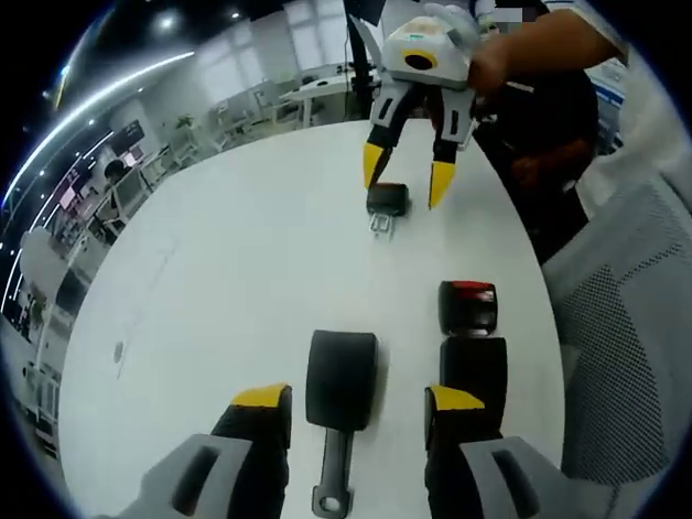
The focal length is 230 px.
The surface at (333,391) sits 147 mm from the camera.
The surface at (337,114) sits 2126 mm from the camera.
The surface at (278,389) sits 91 mm from the camera.
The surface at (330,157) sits 428 mm from the camera.
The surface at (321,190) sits 351 mm from the camera.
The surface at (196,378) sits 190 mm from the camera.
